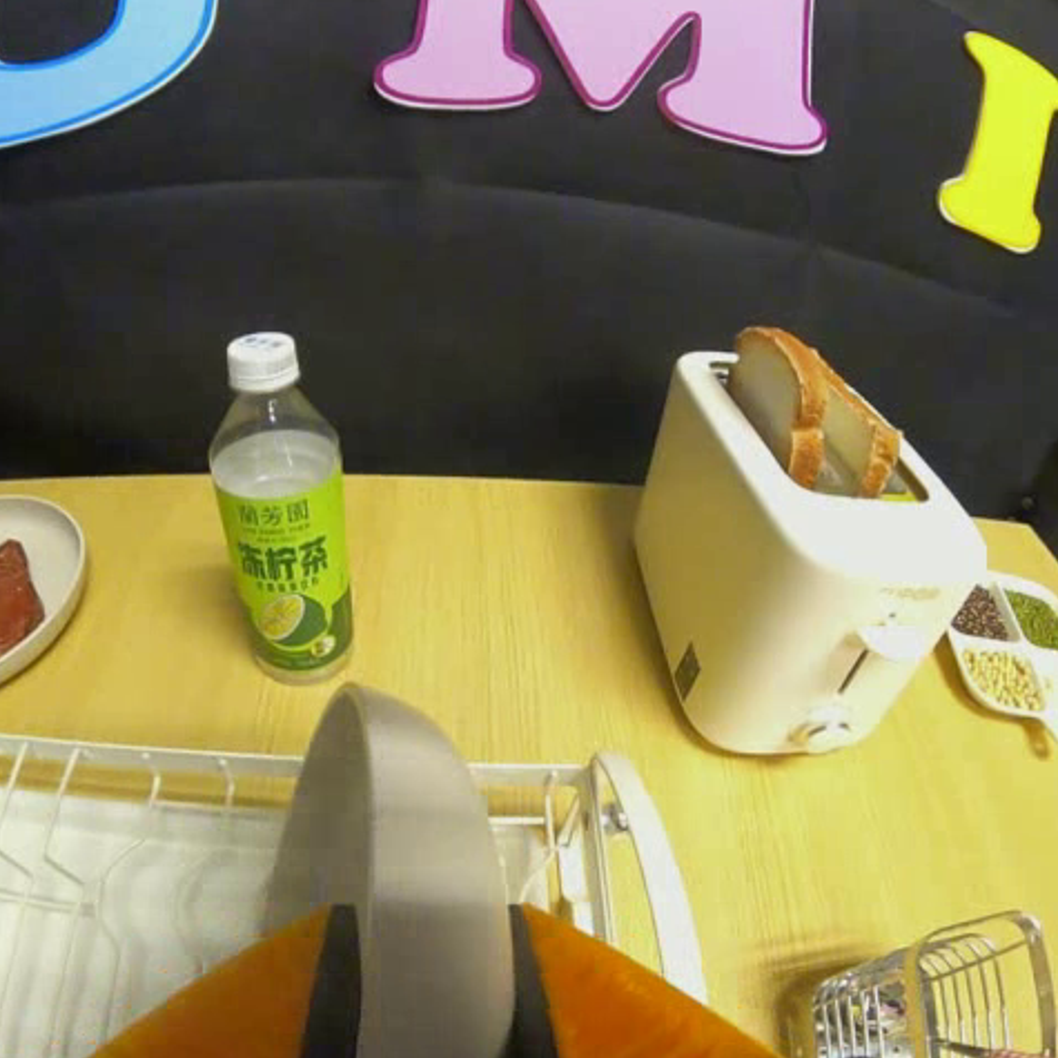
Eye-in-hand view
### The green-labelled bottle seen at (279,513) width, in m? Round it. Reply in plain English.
The real width of the green-labelled bottle seen at (279,513) is roughly 0.06m.

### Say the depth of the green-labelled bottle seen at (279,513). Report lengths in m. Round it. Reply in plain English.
Looking through the camera, the green-labelled bottle seen at (279,513) is about 0.31m away.

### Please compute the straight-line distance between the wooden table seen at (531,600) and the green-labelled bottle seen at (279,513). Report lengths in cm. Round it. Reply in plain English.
Measured in 3D, the distance from the wooden table seen at (531,600) to the green-labelled bottle seen at (279,513) is 19cm.

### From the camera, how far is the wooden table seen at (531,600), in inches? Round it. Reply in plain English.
The range from the camera to the wooden table seen at (531,600) is 17in.

